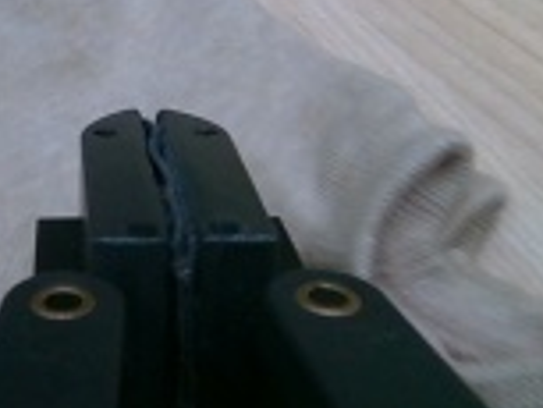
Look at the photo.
(1) Is the spot at pixel [157, 1] nearer the camera than the spot at pixel [83, 310], or is it the reverse?
Solution: It's the spot at pixel [83, 310].
(2) Which object lies further away from the lens, the spot at pixel [165, 58] or the spot at pixel [349, 342]?
Solution: The spot at pixel [165, 58], I'd say.
(3) Estimate how far from the lens the spot at pixel [157, 282] is.
Solution: Roughly 6.9 cm.
(4) how far away is the spot at pixel [353, 406] from the camera in this shot
Solution: 5.5 cm from the camera.
(5) What's the camera's distance to the spot at pixel [204, 367]?
Solution: Close to 7.2 cm.
(6) distance the spot at pixel [353, 406] and the spot at pixel [165, 58]
Solution: Roughly 11.2 cm in a straight line.
